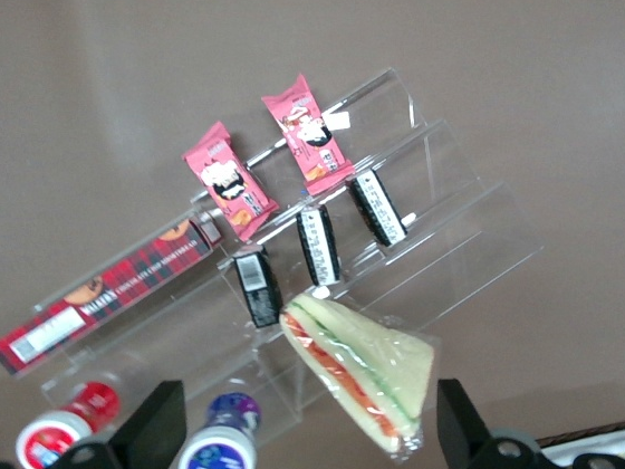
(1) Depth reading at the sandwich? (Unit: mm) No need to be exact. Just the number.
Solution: 336
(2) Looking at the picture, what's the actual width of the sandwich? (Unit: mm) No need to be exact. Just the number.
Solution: 82
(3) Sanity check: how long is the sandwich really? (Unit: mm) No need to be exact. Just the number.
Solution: 127
